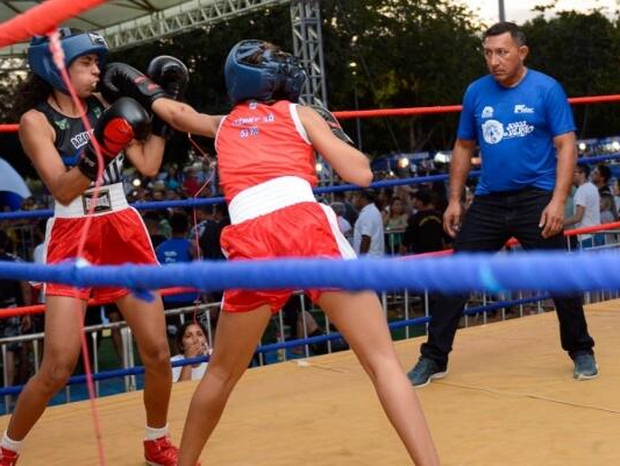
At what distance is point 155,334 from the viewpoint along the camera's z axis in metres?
2.83

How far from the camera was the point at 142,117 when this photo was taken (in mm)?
2294

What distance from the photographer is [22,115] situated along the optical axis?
9.19ft

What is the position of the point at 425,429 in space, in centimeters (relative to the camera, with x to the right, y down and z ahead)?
(26, 45, 225)

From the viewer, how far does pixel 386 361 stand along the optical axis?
230 centimetres

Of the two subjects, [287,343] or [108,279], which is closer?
[108,279]

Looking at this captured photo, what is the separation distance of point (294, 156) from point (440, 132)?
3151cm

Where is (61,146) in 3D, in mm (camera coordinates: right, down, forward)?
(-703, -245, 2792)

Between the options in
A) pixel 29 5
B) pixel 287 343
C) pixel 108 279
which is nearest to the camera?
pixel 108 279

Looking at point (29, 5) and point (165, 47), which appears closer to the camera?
point (29, 5)

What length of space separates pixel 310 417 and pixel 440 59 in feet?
77.8

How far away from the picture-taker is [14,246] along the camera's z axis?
9.44 meters

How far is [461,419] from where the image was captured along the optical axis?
3267 millimetres

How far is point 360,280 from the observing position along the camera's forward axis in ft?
3.93

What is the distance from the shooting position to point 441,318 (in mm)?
3806

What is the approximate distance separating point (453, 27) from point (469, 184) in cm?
1258

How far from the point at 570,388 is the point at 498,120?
40.0 inches

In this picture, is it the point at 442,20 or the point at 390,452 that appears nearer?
the point at 390,452

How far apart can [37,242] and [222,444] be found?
18.6ft

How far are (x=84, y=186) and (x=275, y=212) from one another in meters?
0.47

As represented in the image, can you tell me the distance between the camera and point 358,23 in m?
21.7

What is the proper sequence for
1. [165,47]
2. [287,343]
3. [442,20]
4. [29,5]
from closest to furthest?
1. [287,343]
2. [29,5]
3. [165,47]
4. [442,20]

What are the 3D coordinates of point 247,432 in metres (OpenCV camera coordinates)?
(-0.21, 0.67, 3.32)
